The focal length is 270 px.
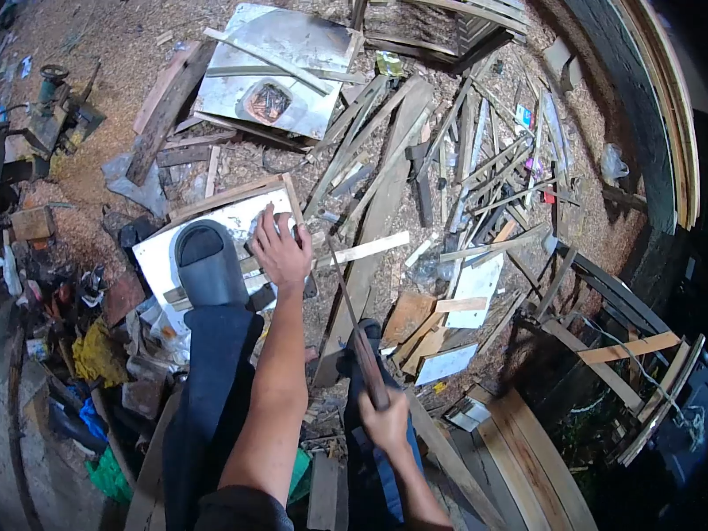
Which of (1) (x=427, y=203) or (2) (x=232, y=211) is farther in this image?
(1) (x=427, y=203)

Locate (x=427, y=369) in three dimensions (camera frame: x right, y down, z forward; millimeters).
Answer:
(332, 454, 1113)

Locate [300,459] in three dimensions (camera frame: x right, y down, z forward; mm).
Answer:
(-258, 1052, 1188)

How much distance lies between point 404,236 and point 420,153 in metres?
0.38

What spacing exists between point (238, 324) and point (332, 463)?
1.34 meters

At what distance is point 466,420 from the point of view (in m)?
1.34

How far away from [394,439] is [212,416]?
0.24 metres

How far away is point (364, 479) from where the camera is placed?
0.43m

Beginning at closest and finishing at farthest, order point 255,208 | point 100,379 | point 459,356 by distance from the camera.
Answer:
1. point 255,208
2. point 100,379
3. point 459,356

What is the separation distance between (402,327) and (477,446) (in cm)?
108.8

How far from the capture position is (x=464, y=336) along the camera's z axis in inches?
45.80

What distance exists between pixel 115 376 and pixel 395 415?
1.02 meters

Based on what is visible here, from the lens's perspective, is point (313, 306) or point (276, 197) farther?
point (313, 306)

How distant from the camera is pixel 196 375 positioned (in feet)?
0.88

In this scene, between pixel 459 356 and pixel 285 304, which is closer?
pixel 285 304

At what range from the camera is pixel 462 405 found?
131.8 cm

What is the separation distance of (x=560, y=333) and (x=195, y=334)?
1.29 m

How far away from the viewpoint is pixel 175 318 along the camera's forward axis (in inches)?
19.25

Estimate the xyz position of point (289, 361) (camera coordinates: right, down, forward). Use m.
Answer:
(-0.079, 0.121, 0.320)

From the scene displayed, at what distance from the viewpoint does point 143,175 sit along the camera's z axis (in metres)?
0.62

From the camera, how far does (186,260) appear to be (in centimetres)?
40.8

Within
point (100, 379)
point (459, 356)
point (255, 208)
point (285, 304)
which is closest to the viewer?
point (285, 304)

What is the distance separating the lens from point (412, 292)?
3.305 ft
